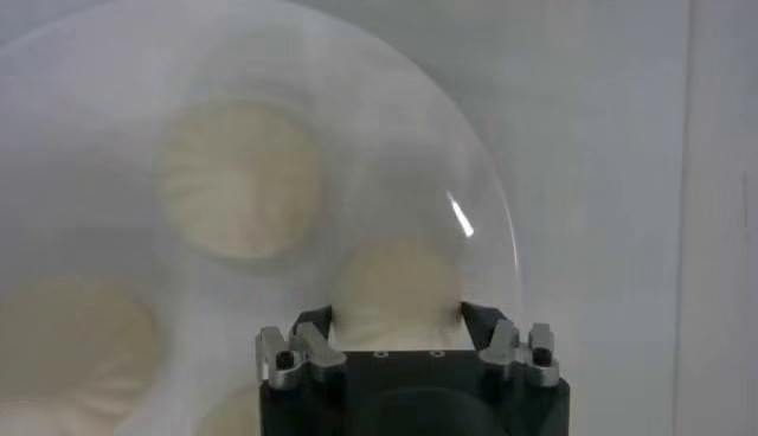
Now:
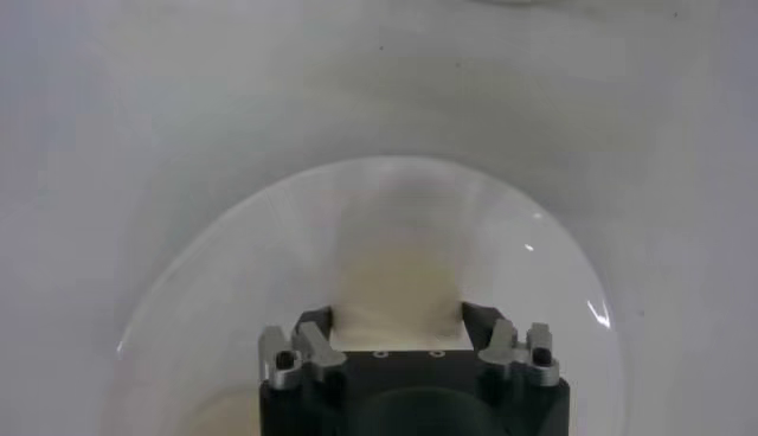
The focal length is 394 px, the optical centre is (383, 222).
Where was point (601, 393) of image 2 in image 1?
[501, 273]
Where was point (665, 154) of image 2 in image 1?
[553, 25]
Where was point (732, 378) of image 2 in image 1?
[635, 259]
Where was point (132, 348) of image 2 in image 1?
out of view
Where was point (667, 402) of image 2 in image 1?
[573, 285]
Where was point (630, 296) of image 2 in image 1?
[528, 173]
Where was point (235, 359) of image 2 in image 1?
[57, 234]
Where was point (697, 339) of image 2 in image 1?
[599, 219]
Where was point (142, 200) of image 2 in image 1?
out of view
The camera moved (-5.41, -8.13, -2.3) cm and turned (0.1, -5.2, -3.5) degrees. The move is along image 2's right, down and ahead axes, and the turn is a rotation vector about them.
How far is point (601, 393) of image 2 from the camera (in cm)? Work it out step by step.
Same point in image 1: (501, 273)
Lens distortion: small
Corrected for the turn = (501, 273) rotated by (-0.1, 5.2, 3.5) degrees = (538, 284)
Shift in y = 284 − 393 = -109 px
Pixels from centre = 284 − 222 = 62 px
Depth = (focal length × move down − pixels from centre × move ahead) ÷ shift = (394 × (-8.13) − 62 × (-2.3)) ÷ (-109) = (-3203.22 − (-142.6)) ÷ (-109) = -3060.62 ÷ (-109) = 28.1 cm
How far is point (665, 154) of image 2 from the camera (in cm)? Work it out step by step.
Same point in image 1: (553, 25)
Lens distortion: small
Corrected for the turn = (553, 25) rotated by (-0.1, 5.2, 3.5) degrees = (610, 29)
Shift in y = 29 − 154 = -125 px
Pixels from centre = 29 − 222 = -193 px
Depth = (focal length × move down − pixels from centre × move ahead) ÷ shift = (394 × (-8.13) − (-193) × (-2.3)) ÷ (-125) = (-3203.22 − 443.9) ÷ (-125) = -3647.12 ÷ (-125) = 29.2 cm
